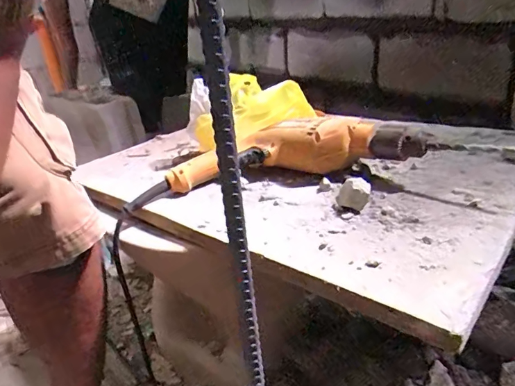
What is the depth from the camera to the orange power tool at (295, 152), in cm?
51.8
